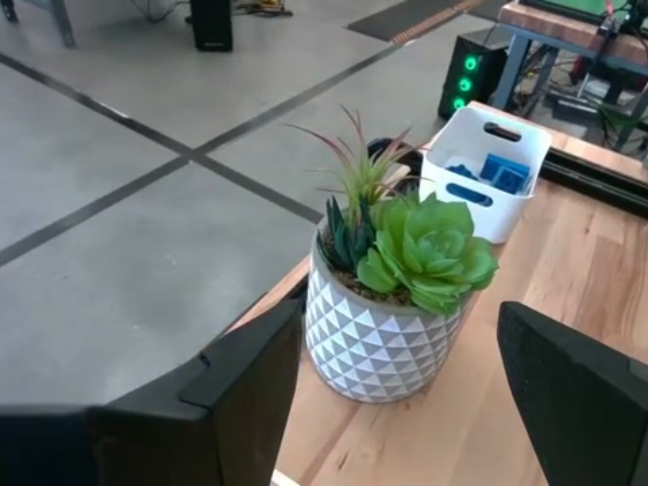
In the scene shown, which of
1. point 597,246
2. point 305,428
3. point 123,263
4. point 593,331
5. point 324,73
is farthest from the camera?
point 324,73

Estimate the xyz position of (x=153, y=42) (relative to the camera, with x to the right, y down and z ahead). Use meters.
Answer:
(-1.208, -1.432, 3.256)

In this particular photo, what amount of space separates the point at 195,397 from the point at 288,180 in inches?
82.68

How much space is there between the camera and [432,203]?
31.5 centimetres

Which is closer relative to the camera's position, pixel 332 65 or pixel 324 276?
pixel 324 276

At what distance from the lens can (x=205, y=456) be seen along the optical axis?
0.190 feet

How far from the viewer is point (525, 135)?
2.007 feet

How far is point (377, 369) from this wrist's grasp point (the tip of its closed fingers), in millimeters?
234

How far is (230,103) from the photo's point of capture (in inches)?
105.37

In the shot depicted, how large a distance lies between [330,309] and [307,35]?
3768 millimetres

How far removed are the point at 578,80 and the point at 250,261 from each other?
2.328 meters

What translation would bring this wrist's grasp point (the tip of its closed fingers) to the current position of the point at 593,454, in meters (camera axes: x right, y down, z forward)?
(0.022, 0.014, -0.042)

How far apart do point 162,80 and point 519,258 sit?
281.2 cm

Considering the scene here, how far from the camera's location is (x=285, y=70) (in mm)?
3090

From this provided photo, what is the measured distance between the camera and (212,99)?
270.3cm

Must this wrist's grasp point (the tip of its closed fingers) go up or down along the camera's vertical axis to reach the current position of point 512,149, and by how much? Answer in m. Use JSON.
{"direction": "up", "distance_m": 0.158}

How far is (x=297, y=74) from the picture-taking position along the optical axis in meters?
3.049

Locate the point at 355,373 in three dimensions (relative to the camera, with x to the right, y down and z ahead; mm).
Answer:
(26, 102, 341)

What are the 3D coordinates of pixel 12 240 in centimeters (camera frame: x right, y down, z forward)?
(-114.3, -0.7, 172.9)

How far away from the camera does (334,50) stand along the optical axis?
344.3 cm

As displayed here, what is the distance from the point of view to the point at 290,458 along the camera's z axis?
0.335 metres

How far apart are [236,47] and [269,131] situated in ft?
4.064

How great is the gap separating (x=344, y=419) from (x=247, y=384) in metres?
0.315

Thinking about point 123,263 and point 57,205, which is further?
point 57,205

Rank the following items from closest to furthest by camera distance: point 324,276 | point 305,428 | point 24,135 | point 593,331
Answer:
point 324,276 < point 305,428 < point 593,331 < point 24,135

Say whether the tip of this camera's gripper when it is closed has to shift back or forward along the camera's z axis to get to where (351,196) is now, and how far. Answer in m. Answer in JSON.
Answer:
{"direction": "forward", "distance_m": 0.211}
